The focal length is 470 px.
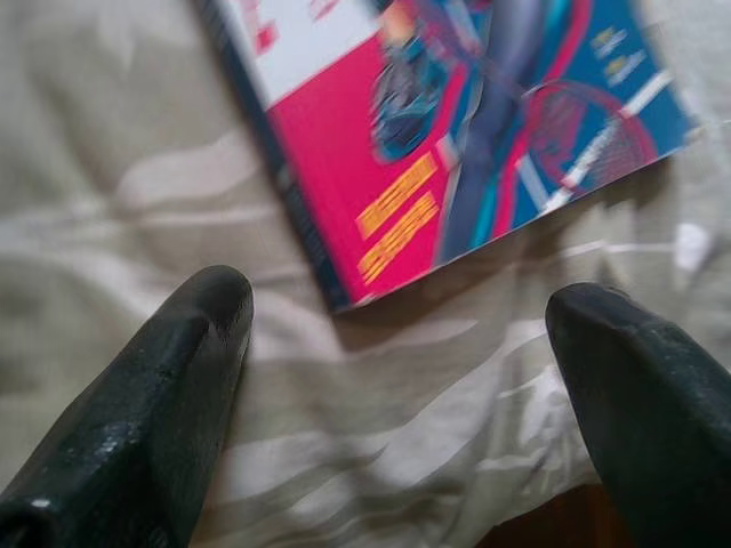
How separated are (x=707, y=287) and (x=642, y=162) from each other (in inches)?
2.05

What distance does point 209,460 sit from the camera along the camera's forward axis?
3.10 inches

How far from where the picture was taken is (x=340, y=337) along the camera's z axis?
0.344 feet

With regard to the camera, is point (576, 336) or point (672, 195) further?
point (672, 195)

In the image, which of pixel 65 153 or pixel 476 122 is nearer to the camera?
pixel 65 153

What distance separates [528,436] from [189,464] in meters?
0.097

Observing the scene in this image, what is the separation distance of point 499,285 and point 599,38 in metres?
0.094

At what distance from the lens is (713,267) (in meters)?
0.162

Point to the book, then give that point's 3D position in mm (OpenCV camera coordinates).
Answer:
[458,127], at (24, -39, 122)

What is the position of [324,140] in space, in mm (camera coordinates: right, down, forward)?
(-10, -30, 105)

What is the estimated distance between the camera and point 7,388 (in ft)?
0.251

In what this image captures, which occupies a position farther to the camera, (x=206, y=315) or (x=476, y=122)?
(x=476, y=122)

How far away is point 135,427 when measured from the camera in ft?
0.182

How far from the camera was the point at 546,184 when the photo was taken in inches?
5.24

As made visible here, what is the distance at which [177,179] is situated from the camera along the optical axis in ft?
0.305

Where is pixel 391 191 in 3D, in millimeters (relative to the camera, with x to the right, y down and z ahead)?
(5, -20, 112)

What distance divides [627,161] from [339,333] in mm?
110

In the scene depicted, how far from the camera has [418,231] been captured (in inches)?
4.47
